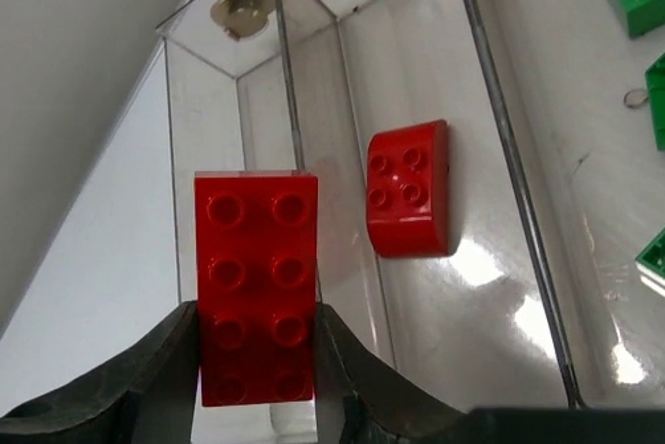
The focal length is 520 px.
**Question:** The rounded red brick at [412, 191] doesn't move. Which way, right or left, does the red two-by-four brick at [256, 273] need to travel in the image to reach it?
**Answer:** right

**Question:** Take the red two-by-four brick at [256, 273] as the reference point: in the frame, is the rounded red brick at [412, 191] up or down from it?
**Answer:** up

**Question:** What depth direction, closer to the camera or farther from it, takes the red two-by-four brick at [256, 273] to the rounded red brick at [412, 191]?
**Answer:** farther

